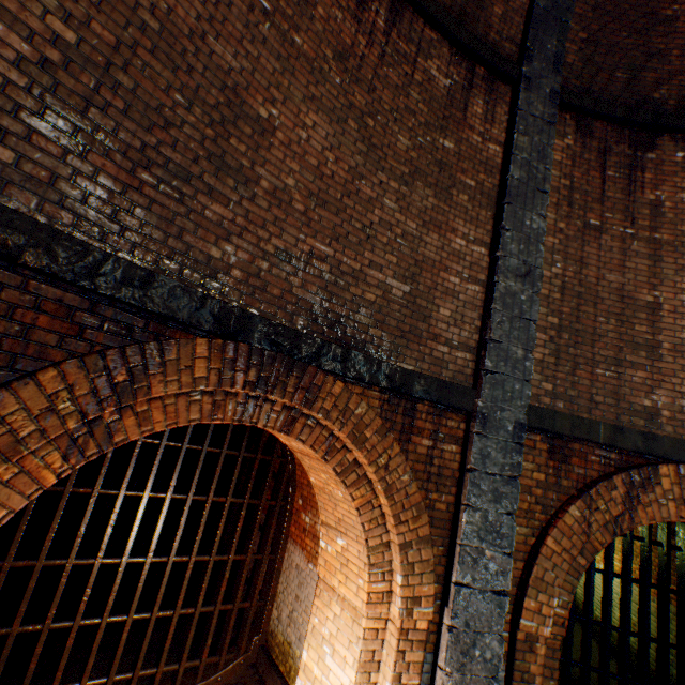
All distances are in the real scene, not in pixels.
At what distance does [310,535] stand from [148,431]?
3.90 m

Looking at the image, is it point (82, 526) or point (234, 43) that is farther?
point (82, 526)

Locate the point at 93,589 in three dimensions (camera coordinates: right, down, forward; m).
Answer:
(-5.16, 5.12, 7.11)

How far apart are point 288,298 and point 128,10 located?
2.32 m

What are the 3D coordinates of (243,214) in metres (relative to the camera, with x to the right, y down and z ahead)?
(-0.88, -1.14, 3.04)

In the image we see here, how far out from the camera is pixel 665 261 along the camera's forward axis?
4.88 metres

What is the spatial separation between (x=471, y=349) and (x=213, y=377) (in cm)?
307

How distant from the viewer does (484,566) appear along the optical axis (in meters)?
3.65

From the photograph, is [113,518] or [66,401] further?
[113,518]

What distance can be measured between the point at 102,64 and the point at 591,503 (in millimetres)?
6138

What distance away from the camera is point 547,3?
17.4ft

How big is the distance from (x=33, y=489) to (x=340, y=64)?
15.6ft

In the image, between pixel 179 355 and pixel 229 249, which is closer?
pixel 179 355

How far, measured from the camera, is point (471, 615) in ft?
11.6

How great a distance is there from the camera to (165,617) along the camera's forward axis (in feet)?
21.4

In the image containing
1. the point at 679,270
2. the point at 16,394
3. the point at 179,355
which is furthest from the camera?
the point at 679,270

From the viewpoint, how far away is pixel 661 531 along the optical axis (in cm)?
642

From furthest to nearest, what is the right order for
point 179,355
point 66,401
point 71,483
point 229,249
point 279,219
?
point 71,483
point 279,219
point 229,249
point 179,355
point 66,401

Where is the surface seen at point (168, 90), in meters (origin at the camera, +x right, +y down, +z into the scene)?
(-1.33, -1.93, 2.62)

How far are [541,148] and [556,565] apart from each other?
17.7 feet

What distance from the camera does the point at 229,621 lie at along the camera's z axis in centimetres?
539

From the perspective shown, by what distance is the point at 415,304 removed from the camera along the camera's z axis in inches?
161

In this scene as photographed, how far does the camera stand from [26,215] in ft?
6.42
